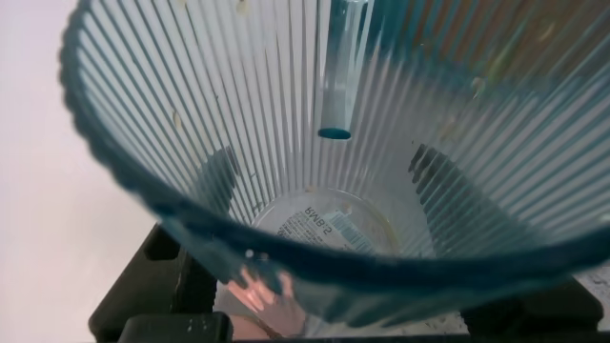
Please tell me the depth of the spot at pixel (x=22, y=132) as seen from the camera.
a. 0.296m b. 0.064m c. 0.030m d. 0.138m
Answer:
a.
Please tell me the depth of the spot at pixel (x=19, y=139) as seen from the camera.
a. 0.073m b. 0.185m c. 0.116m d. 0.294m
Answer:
d.
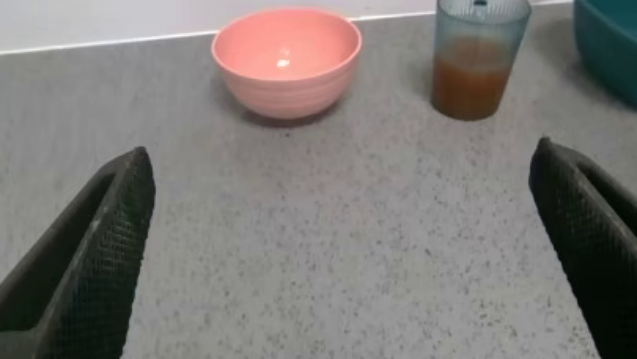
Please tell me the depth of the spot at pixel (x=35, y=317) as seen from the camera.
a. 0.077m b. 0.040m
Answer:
a.
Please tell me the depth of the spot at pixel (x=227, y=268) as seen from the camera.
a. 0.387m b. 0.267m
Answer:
a.
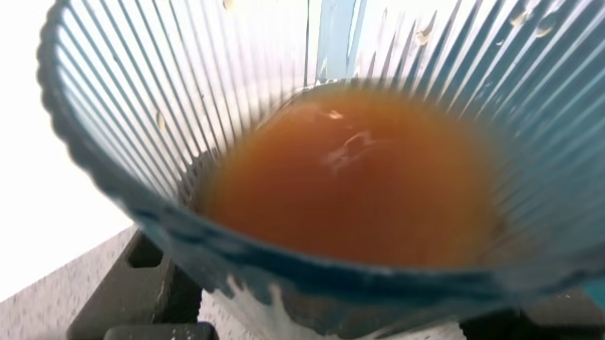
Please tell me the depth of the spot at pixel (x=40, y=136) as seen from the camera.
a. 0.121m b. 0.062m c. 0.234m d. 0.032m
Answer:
c.
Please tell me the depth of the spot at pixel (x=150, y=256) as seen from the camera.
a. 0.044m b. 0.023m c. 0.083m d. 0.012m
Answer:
c.
